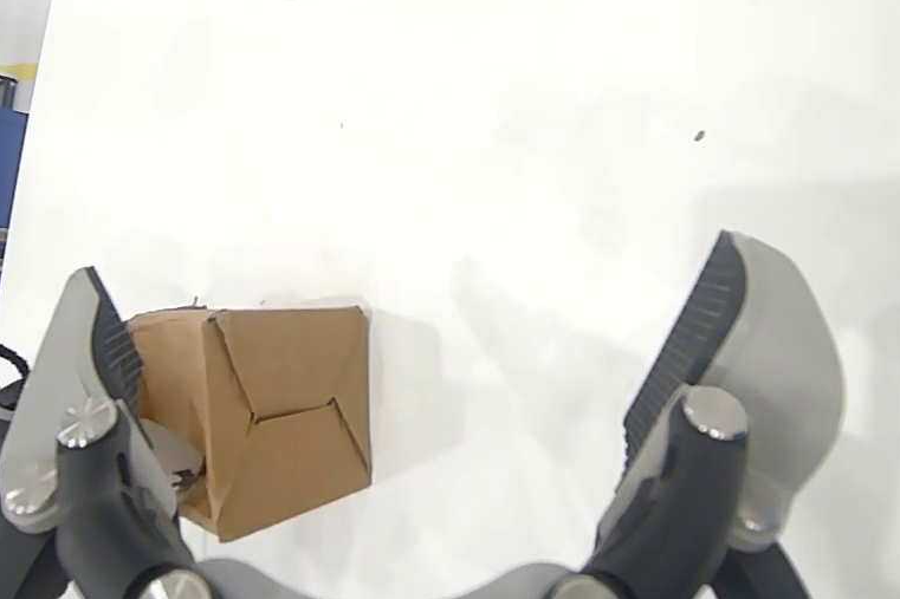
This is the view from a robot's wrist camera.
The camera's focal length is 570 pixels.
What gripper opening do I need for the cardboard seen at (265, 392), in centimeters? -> 8.8
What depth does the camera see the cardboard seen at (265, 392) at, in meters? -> 0.217
